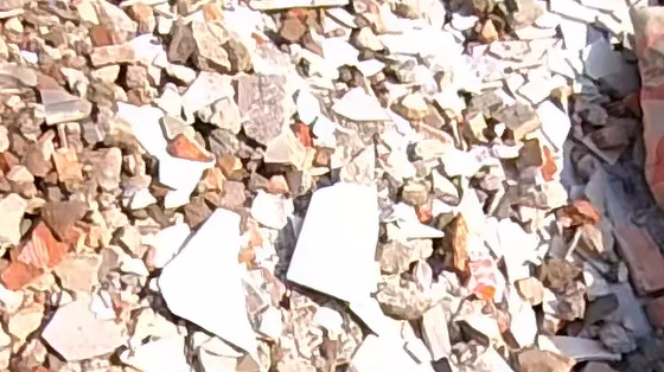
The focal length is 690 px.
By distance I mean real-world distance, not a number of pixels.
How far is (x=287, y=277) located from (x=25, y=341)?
0.490 meters

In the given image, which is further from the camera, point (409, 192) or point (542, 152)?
point (542, 152)

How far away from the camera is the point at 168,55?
1487mm

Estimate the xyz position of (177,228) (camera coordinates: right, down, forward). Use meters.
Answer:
(-0.293, 0.080, 1.281)

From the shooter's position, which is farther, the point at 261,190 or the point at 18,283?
the point at 261,190

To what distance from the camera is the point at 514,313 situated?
5.917ft

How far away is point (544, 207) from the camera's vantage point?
1930mm

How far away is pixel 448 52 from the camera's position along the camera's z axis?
2041 millimetres

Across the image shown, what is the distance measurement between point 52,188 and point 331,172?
1.988 ft

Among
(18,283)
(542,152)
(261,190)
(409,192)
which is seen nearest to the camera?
(18,283)

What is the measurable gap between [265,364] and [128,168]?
0.455 metres

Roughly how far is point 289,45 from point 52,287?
0.881 metres

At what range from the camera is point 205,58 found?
149.9 cm

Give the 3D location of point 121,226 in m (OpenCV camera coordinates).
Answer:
(-0.385, 0.075, 1.235)

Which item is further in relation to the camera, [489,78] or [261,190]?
[489,78]

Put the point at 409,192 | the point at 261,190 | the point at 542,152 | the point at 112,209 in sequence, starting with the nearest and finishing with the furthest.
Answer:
1. the point at 112,209
2. the point at 261,190
3. the point at 409,192
4. the point at 542,152

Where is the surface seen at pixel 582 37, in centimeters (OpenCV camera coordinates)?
(80.9, -48.2, 228.4)

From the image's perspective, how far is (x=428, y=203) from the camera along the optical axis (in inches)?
67.31

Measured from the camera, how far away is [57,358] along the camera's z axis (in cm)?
113.8

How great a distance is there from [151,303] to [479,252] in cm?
83.9

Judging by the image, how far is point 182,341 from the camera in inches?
48.29

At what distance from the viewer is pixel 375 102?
181.8 cm

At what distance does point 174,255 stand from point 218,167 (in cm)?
24.6
